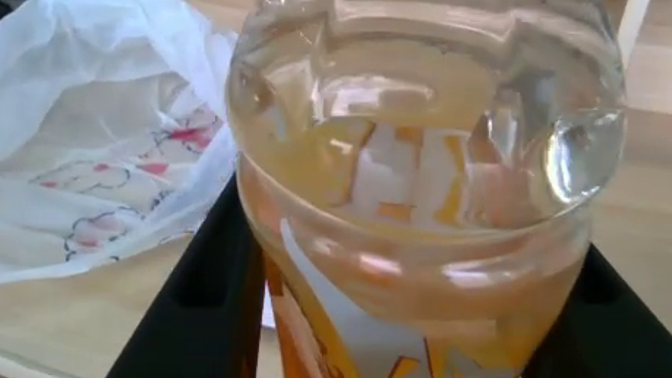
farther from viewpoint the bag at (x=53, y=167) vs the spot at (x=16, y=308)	the bag at (x=53, y=167)
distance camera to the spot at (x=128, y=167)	46.4 cm
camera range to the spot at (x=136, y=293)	33.2 cm
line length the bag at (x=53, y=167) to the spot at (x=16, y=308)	18.2 cm
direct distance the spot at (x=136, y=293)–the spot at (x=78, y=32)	32.1 cm
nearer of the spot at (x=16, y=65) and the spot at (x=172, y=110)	the spot at (x=16, y=65)
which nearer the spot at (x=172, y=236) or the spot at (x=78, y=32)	the spot at (x=172, y=236)
